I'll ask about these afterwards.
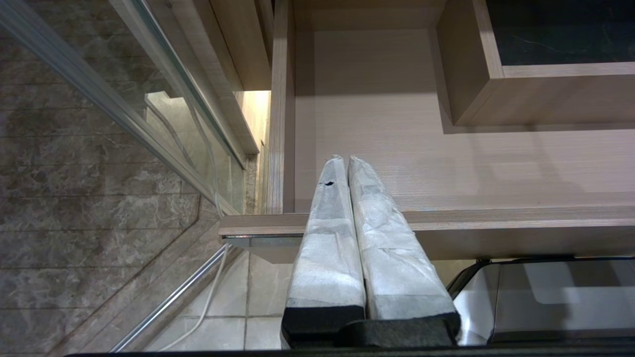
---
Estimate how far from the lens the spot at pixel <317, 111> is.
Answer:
49.3 centimeters
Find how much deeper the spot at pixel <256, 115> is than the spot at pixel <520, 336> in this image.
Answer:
24.2 centimeters
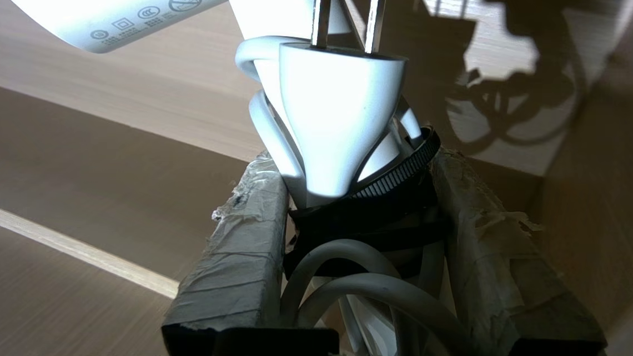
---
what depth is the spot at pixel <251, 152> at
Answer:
27.4 centimeters
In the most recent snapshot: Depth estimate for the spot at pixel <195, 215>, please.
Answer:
24.1 centimeters
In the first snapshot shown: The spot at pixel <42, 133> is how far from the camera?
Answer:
72.6 centimeters
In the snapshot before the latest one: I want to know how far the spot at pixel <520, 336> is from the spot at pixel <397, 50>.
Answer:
44.8 centimeters
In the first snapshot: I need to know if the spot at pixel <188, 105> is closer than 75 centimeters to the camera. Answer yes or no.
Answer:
yes
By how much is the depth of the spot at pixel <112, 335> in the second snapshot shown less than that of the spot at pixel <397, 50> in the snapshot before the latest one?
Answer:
33.4 centimeters
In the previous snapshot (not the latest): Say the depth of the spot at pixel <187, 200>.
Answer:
67.4 centimeters
